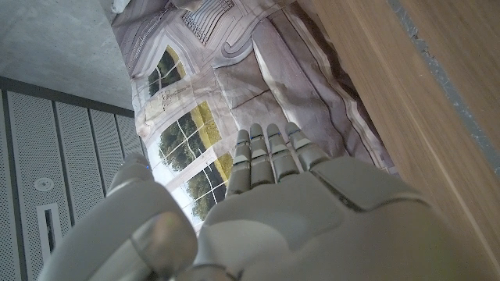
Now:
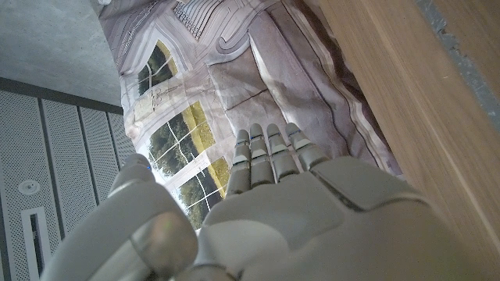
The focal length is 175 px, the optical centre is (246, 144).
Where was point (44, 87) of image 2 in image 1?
[58, 90]
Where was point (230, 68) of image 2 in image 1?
[235, 70]
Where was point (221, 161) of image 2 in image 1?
[227, 156]
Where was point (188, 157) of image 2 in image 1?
[196, 152]
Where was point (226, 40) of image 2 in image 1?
[231, 45]
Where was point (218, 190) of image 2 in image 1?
[224, 182]
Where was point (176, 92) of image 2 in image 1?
[185, 93]
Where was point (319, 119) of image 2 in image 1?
[317, 116]
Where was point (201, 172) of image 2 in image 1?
[208, 167]
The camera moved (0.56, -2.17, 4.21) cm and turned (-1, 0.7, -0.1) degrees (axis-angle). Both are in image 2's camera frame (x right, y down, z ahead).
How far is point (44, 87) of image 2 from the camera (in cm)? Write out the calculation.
Match in image 1: (58, 90)
Lens distortion: small
Without the rotation = (58, 90) rotated by (1, -0.7, 0.1) degrees = (52, 86)
Shift in x = 52 - 44 = 8 px, too small to triangulate
Estimated depth ≈ 110.1 cm
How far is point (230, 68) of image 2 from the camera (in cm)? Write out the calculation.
Match in image 1: (235, 70)
Lens distortion: small, but non-square pixels can throw off triangulation
Estimated depth ≈ 58.6 cm
